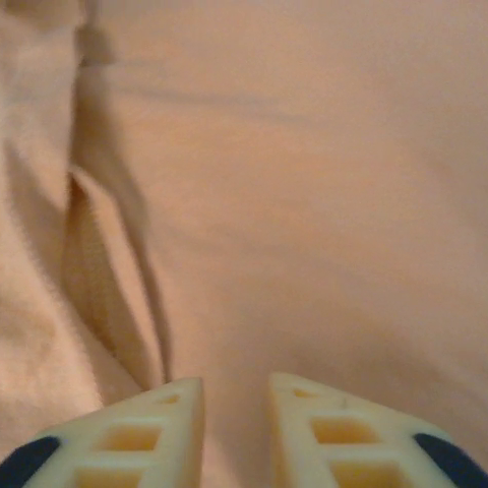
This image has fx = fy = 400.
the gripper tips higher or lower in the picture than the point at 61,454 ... Higher.
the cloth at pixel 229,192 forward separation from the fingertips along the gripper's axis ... 67 mm.
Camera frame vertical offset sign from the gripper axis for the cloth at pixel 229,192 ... Up.
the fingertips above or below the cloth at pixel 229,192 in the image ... Below.
